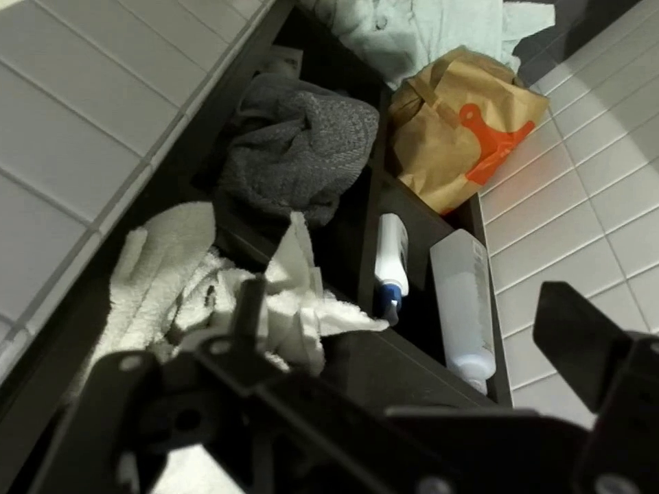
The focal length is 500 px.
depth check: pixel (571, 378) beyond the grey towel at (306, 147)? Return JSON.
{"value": false}
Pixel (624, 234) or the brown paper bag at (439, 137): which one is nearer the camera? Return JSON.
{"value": "pixel (624, 234)"}
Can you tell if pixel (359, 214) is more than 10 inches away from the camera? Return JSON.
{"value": true}
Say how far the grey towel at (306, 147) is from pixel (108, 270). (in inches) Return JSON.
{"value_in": 10.9}
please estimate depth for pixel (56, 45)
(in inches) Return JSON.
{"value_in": 12.8}
